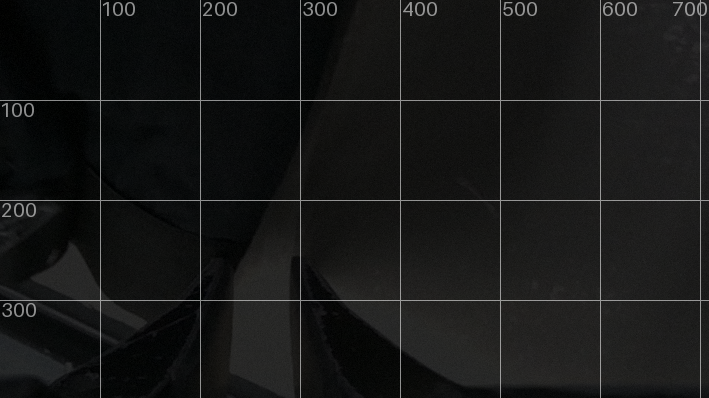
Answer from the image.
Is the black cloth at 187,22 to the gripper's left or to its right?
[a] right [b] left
b
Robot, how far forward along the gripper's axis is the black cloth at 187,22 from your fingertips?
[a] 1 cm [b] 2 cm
b
